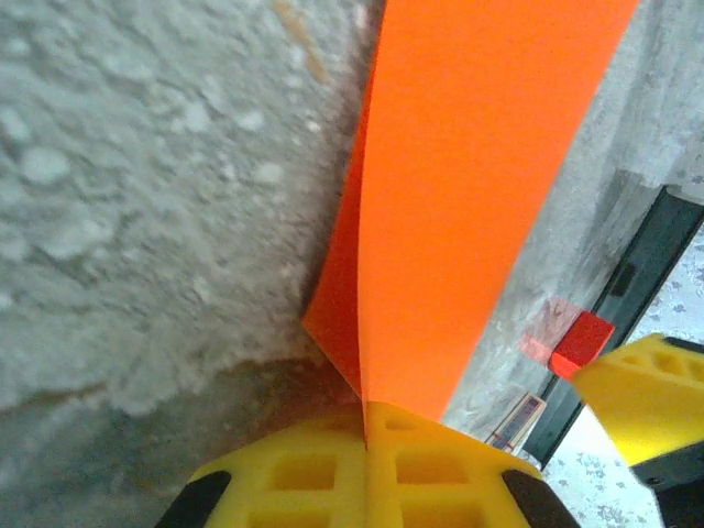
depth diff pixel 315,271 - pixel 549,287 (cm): -15.7
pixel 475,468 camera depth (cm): 6.3
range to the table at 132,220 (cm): 4.5
